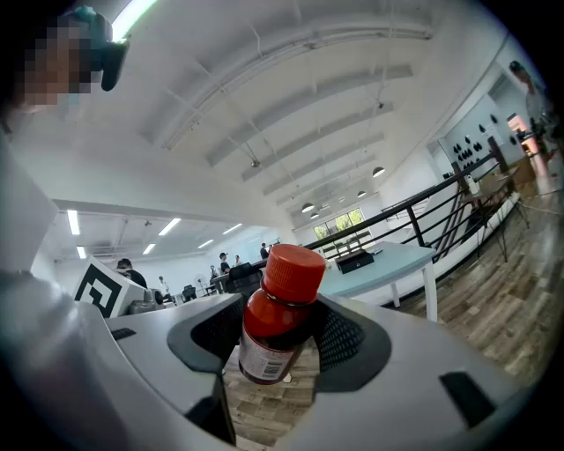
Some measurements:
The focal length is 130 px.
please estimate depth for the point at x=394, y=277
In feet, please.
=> 1.7
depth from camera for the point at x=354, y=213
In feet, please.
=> 19.0
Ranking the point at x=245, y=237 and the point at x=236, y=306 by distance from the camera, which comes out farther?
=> point at x=245, y=237
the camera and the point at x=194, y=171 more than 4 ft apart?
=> yep
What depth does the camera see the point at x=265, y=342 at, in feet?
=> 0.2
